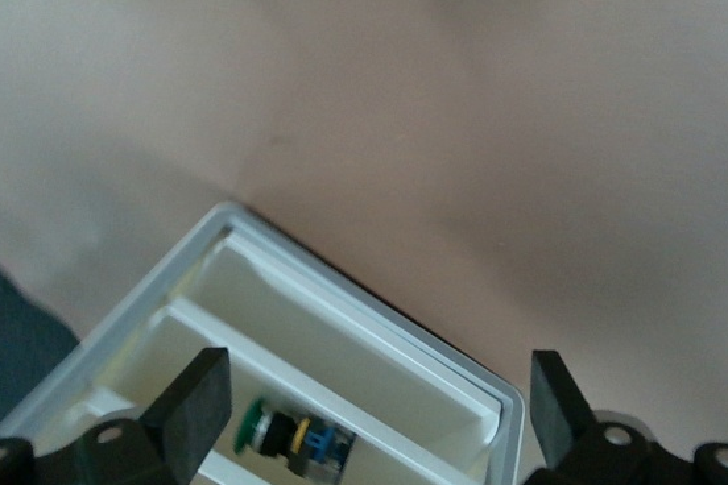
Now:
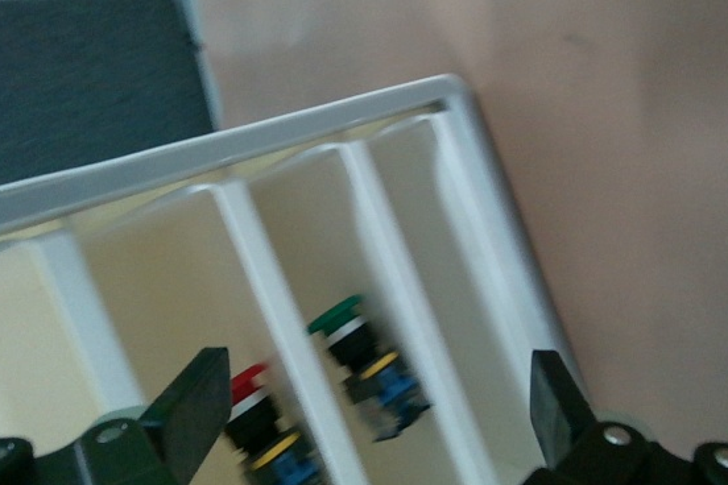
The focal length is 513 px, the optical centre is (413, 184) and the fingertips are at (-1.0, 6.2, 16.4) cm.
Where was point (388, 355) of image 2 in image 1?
[301, 423]
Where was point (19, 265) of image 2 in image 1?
out of view
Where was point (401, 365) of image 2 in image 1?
[319, 422]
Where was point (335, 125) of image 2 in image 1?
[162, 291]
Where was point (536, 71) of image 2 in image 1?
[271, 171]
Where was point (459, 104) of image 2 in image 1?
[239, 220]
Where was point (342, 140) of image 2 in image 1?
[167, 304]
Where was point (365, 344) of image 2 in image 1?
[286, 426]
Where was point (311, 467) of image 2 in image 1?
out of view
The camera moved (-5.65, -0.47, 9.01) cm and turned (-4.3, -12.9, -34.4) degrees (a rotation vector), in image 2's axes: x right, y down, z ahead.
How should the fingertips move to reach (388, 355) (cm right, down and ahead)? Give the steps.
Same point in image 1: (301, 423)
Lens distortion: small
With the camera's turn undone = (301, 423) rotated by (4.3, 12.9, 34.4) degrees = (318, 305)
Parallax in x = 318 - 388 = -70 px
Pixels from centre = 318 - 413 = -95 px
Depth = (focal length × move right - pixels from centre × move ahead) / parallax = (513 × (-5.65) - (-95) × 9.01) / (-70) = (-2898.45 - (-855.95)) / (-70) = -2042.5 / (-70) = 29.2 cm
Right of the camera = (x - centre x) × depth / focal length = (388 - 413) × 29.2 / 513 = -1.4 cm
Down from the camera = (y - centre y) × depth / focal length = (355 - 184) × 29.2 / 513 = 9.7 cm
Offset = (right, down, depth) - fingertips = (-1.4, 9.7, 29.2) - (-1.0, 6.2, 16.4) = (-0.4, 3.5, 12.8) cm
Would closing now pinch that exact spot? no
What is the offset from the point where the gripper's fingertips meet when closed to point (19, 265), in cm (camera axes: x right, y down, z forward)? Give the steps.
Same point in image 1: out of view, so can't triangulate
Depth by eye ≈ 18.3 cm
Right of the camera = (x - centre x) × depth / focal length = (19 - 413) × 18.3 / 513 = -14.1 cm
Down from the camera = (y - centre y) × depth / focal length = (265 - 184) × 18.3 / 513 = 2.9 cm
Offset = (right, down, depth) - fingertips = (-14.1, 2.9, 18.3) - (-1.0, 6.2, 16.4) = (-13.1, -3.3, 1.9) cm
Would closing now pinch that exact spot? no
